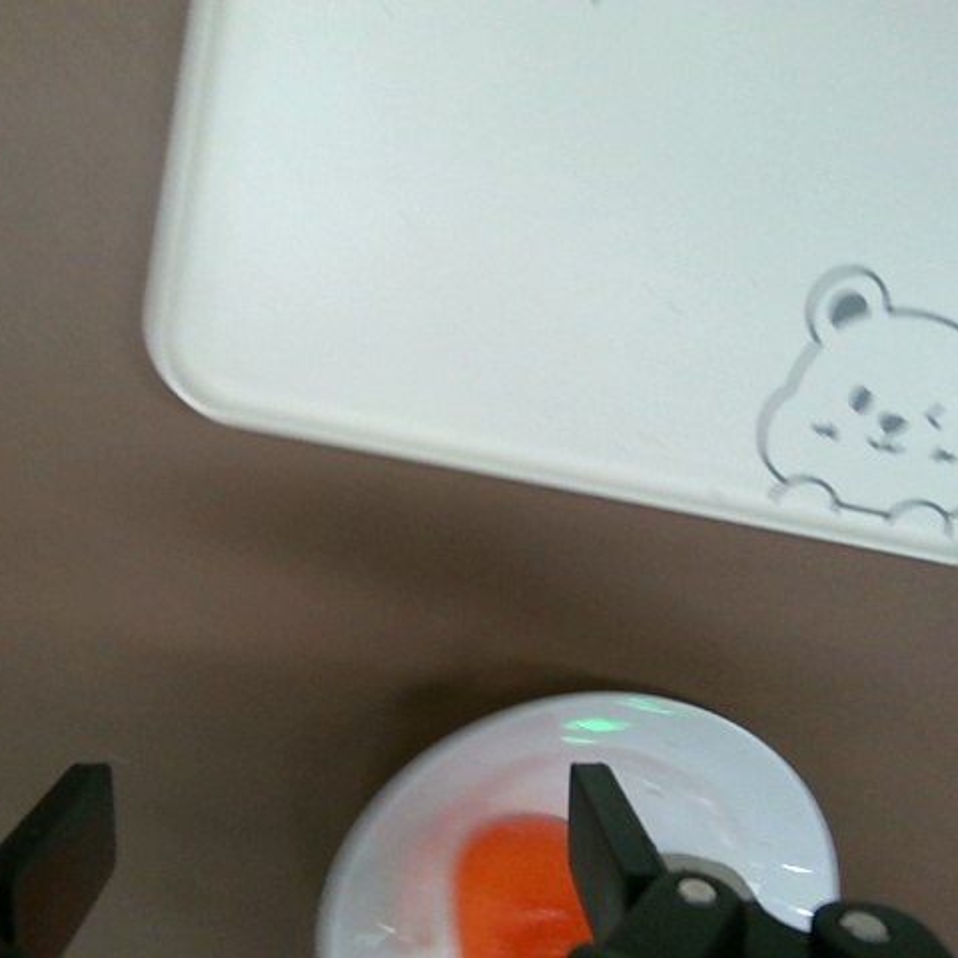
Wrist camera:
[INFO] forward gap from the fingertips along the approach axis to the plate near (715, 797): 6 inches
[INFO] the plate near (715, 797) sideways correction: 6 inches right
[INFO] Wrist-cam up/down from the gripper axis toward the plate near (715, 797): down
